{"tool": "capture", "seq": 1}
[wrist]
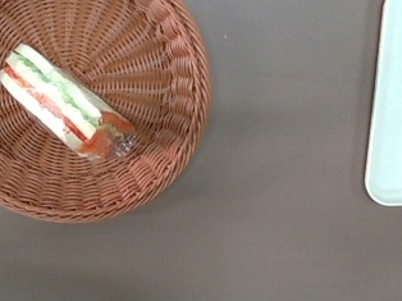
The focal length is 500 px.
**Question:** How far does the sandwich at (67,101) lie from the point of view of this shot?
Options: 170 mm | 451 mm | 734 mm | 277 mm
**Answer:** 451 mm

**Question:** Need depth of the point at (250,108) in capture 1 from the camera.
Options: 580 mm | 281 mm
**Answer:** 580 mm

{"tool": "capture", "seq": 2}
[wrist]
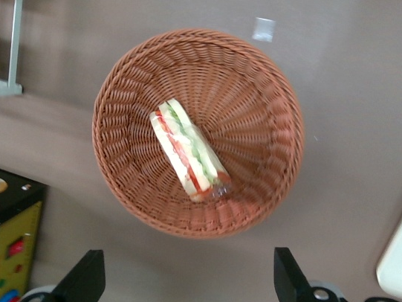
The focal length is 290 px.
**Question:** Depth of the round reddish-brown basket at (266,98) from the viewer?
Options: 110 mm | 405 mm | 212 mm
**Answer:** 405 mm

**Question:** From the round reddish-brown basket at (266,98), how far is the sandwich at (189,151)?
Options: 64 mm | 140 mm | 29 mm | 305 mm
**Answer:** 140 mm

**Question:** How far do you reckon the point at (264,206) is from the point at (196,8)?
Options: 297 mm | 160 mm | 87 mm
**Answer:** 297 mm

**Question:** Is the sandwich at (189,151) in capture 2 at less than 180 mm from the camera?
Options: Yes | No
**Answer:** No

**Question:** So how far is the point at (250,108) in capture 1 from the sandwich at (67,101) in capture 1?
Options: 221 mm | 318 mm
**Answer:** 221 mm

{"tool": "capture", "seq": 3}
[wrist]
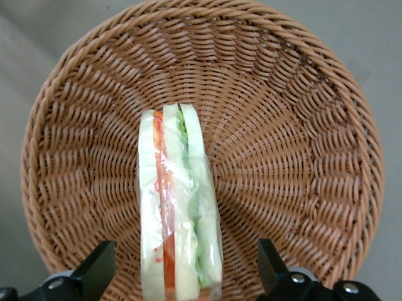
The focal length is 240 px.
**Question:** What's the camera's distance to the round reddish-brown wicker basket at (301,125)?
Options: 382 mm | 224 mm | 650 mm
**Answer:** 224 mm

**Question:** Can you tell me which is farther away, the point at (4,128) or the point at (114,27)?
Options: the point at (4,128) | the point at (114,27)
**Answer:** the point at (4,128)

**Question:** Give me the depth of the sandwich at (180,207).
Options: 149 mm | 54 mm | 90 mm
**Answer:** 149 mm

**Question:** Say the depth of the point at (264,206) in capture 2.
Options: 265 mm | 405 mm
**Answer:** 405 mm

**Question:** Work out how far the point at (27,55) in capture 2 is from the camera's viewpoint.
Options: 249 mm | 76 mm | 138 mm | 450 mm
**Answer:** 450 mm

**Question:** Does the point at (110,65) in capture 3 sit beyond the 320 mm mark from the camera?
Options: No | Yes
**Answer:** No

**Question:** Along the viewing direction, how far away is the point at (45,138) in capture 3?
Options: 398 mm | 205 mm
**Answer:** 205 mm

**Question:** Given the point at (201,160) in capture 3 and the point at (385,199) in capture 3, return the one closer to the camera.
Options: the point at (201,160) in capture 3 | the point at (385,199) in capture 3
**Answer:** the point at (201,160) in capture 3

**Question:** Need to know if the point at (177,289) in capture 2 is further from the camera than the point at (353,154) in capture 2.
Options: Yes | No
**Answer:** Yes

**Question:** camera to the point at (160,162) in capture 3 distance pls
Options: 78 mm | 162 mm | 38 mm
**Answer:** 162 mm

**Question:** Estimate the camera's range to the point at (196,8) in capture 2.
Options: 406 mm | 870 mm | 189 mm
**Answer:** 406 mm

